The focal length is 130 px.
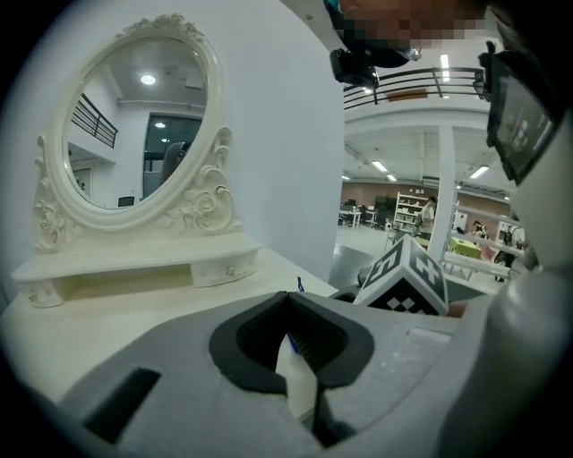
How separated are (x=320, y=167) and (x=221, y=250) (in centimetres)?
60.5

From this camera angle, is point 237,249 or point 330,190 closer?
point 237,249

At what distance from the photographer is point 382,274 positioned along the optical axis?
10.0 cm

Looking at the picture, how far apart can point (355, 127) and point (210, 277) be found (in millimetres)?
3170

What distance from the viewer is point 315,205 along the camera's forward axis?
0.695 meters

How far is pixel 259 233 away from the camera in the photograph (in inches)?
20.65

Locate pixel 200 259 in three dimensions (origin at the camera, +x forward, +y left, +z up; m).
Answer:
(0.254, 0.182, -0.070)

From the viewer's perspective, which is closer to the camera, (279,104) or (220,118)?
(220,118)

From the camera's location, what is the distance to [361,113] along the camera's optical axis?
1.877 m

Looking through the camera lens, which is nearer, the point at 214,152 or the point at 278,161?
the point at 214,152

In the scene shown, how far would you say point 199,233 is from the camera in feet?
1.152

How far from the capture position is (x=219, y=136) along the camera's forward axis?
1.044 ft

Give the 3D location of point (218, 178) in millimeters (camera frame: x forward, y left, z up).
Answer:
(350, 194, 139)

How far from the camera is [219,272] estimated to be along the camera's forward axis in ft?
0.962

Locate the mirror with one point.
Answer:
[135, 125]

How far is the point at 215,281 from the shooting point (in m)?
0.291

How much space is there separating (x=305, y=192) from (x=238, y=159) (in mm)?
341

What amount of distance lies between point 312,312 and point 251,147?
499 millimetres
